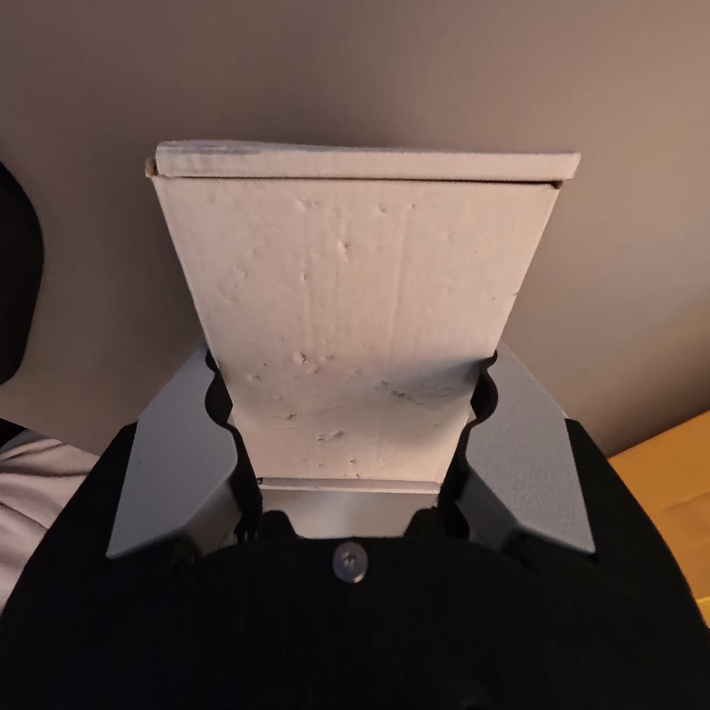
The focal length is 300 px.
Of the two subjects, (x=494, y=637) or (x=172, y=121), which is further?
(x=172, y=121)

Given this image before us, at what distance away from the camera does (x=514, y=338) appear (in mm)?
200

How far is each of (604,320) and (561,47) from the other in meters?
0.146

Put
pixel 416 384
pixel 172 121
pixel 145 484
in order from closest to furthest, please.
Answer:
pixel 145 484, pixel 416 384, pixel 172 121

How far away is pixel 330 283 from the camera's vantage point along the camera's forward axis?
3.62 inches

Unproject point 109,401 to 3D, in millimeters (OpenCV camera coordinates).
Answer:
(-191, 36, 232)

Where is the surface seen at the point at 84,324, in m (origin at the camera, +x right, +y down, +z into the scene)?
(-0.177, -0.020, 0.195)

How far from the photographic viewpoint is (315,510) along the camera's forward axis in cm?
31.3

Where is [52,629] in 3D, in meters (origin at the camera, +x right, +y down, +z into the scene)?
(-0.047, 0.043, 0.046)

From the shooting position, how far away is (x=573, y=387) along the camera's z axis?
22.2 centimetres

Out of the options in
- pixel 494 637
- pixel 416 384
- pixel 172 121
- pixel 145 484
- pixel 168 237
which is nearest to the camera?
pixel 494 637

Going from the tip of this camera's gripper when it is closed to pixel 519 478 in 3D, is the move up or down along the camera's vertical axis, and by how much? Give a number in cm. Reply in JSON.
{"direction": "down", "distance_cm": 4.1}

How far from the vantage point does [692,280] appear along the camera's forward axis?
0.580 ft

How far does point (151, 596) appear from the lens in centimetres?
4.8

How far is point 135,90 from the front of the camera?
132 millimetres

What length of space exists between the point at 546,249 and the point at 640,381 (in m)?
0.138

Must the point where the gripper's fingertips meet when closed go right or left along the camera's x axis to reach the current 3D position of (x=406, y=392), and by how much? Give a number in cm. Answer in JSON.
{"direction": "right", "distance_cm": 2.3}

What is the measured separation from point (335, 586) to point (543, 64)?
197mm

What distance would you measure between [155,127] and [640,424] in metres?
0.378

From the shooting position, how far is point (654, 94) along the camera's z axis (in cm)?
13.2

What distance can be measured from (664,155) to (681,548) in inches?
9.39

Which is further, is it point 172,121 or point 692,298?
point 692,298

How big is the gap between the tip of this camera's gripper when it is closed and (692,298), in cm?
21.2

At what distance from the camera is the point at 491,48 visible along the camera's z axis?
0.124m

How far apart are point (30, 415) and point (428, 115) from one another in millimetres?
351

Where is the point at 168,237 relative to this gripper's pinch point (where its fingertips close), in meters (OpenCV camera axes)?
(-0.102, -0.052, 0.013)

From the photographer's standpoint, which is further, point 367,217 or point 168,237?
point 168,237
